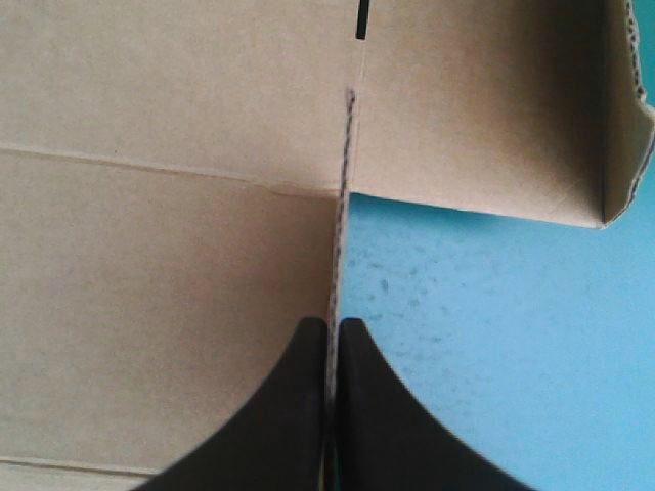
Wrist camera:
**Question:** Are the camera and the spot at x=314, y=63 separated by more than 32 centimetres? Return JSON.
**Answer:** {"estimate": false}

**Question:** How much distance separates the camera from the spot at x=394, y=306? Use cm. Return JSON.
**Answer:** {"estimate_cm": 22.3}

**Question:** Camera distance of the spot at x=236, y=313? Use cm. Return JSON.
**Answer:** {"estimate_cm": 20.2}

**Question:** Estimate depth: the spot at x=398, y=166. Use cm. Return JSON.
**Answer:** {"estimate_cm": 21.4}

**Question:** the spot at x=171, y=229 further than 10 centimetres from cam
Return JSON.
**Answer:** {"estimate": true}

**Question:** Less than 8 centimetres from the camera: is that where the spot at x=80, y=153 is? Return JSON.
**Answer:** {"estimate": false}

